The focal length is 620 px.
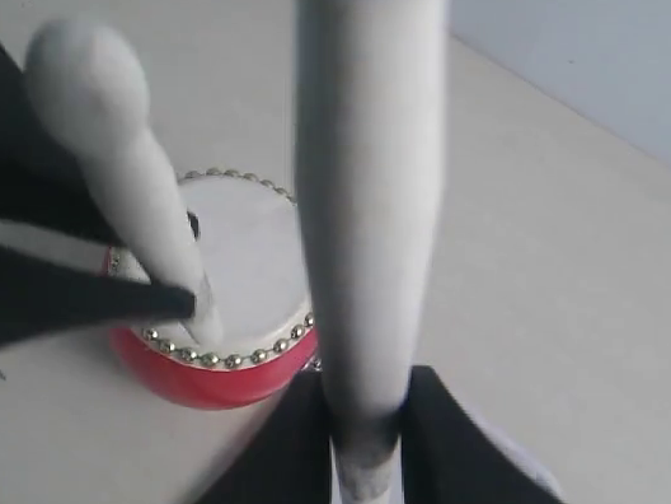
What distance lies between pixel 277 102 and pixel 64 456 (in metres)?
0.327

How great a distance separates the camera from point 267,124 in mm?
546

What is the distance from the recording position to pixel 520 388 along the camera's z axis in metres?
0.480

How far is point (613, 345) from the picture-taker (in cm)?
51.6

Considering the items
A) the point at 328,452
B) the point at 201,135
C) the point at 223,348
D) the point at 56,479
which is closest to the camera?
the point at 328,452

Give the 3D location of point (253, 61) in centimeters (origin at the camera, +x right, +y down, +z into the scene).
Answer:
(-7.5, -17.4, 57.4)

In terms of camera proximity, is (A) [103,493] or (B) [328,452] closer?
(B) [328,452]

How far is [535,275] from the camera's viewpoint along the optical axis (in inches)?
20.98

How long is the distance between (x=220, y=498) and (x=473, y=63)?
0.621m

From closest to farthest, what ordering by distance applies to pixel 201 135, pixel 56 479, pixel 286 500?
pixel 286 500, pixel 56 479, pixel 201 135

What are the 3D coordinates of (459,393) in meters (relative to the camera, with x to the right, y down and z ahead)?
(0.093, 0.106, 0.468)

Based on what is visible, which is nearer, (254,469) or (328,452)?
(254,469)

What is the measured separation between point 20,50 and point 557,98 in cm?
49.3

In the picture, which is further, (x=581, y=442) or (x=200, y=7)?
(x=200, y=7)

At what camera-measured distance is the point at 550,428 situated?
0.470 metres

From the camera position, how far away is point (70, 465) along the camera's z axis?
0.391 meters

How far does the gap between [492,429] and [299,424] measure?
0.397 m

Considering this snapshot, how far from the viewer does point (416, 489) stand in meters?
0.096

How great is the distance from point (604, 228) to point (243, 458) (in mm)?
554

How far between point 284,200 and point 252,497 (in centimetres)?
31.3

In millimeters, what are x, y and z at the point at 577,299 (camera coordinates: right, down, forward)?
(206, 40, 530)

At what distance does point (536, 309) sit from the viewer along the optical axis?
0.517 meters

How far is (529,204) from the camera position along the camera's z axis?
0.568 metres
